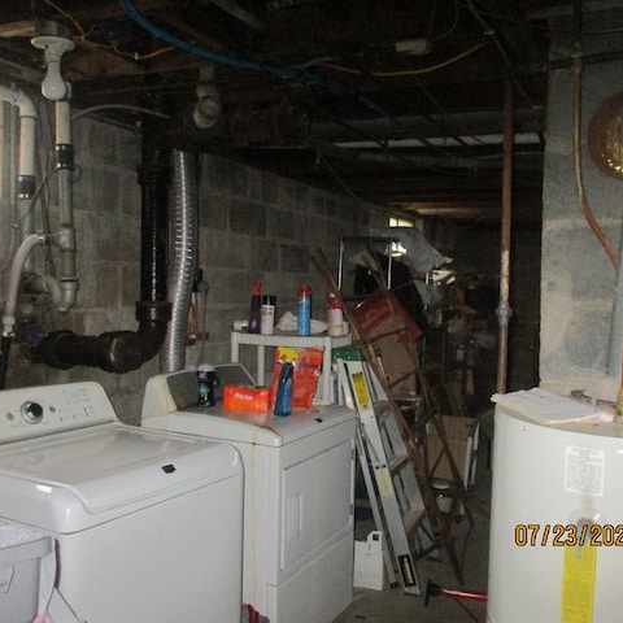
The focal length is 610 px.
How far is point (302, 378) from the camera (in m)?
2.785
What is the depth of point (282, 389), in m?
2.584
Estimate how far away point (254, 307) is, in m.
3.123
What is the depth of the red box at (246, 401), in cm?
261.1
